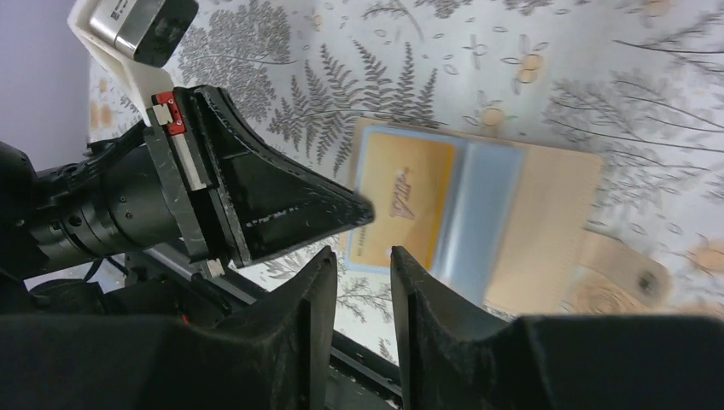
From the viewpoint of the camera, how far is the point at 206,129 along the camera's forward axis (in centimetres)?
18.6

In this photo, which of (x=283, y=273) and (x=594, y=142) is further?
(x=283, y=273)

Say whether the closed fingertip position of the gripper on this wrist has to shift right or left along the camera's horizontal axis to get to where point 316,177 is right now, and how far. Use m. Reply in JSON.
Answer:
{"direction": "left", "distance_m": 0.028}

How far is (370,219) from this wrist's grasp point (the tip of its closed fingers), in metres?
0.083

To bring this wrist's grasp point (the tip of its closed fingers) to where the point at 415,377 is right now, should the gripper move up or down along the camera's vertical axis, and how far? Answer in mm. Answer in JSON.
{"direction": "down", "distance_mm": 17}

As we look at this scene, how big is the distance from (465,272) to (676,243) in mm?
112

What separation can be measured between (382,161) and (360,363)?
17.9cm

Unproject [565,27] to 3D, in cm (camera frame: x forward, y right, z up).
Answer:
(20.0, 11.0, 9.9)

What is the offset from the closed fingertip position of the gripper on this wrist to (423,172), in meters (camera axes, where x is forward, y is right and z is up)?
(0.080, 0.036, 0.041)

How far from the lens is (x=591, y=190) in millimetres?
205

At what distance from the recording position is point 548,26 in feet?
0.670

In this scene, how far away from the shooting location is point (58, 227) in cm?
18.6

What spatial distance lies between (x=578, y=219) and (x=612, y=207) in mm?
18

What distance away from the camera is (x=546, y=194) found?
217 millimetres

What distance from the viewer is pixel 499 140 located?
0.226 m

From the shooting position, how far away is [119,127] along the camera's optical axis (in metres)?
0.458

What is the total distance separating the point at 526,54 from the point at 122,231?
0.802 feet

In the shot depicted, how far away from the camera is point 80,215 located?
18.7 centimetres

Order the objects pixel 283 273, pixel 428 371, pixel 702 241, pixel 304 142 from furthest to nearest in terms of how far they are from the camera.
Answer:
pixel 283 273, pixel 304 142, pixel 702 241, pixel 428 371

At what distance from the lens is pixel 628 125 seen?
192 mm

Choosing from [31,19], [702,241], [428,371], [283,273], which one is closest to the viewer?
[428,371]

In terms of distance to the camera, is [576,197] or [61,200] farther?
[576,197]

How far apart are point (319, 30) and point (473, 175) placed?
0.163 m

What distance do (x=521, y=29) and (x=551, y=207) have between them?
105mm

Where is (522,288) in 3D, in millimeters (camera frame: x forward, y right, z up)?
(231, 99, -50)

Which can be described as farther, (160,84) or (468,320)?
(160,84)

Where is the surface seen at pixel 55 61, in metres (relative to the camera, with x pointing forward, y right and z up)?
(0.508, -0.431, 0.205)
